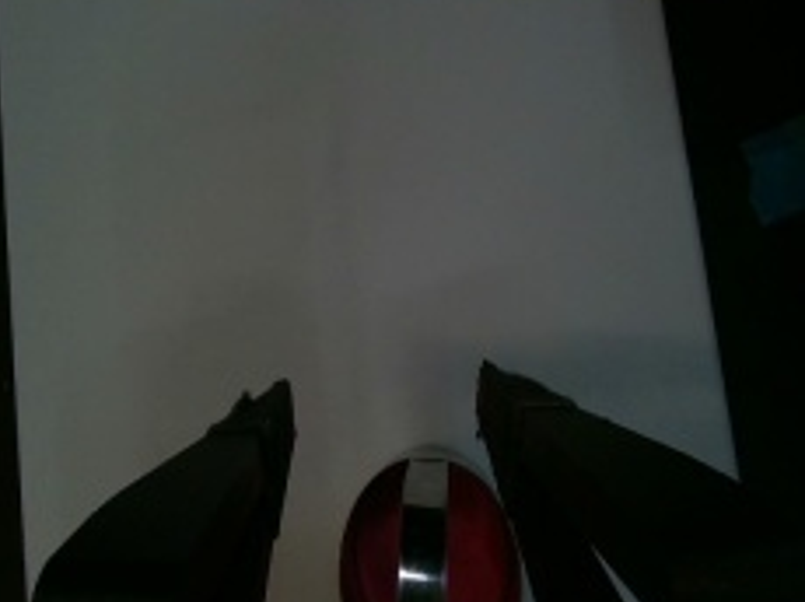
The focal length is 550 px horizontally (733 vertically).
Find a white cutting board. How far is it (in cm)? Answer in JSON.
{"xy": [330, 138], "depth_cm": 20.7}
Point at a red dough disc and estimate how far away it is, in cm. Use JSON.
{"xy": [376, 586], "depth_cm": 19.6}
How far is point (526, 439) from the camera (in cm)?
11.4
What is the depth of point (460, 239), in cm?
19.9
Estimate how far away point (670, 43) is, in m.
0.191
